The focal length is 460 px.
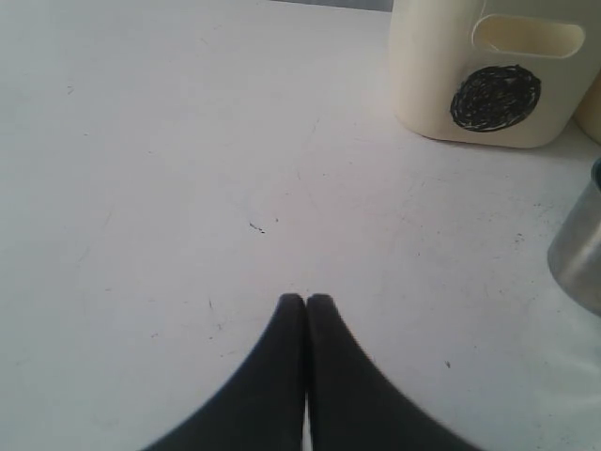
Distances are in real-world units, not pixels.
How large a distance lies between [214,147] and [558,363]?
21.9cm

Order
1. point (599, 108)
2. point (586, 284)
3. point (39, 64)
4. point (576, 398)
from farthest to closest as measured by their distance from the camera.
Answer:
point (39, 64) → point (599, 108) → point (586, 284) → point (576, 398)

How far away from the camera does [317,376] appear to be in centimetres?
8.1

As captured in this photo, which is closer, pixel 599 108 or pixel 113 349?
pixel 113 349

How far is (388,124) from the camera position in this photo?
0.33 meters

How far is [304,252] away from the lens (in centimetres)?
23.3

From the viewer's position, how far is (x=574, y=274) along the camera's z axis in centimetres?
21.8

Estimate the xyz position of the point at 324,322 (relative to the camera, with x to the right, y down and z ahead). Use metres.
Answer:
(0.005, 0.025, 0.099)

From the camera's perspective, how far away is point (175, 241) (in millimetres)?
234

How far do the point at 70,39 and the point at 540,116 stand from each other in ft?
1.26

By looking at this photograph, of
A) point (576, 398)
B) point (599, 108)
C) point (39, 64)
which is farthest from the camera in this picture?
point (39, 64)

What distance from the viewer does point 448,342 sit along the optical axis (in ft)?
0.65

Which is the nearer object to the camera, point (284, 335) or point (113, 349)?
point (284, 335)

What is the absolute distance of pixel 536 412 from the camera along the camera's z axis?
17.8cm

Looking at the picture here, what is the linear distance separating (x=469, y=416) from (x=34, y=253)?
203mm

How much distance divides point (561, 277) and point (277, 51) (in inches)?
11.86

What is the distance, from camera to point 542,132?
29.1cm

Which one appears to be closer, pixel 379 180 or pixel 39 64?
pixel 379 180

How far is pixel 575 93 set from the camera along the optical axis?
0.875 feet

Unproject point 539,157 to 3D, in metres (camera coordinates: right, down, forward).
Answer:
(0.159, -0.031, 0.309)

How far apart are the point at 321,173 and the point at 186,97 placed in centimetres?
13.2

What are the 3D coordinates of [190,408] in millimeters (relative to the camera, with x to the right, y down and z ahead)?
(-40, 74, 170)

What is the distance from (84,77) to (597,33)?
0.34 m
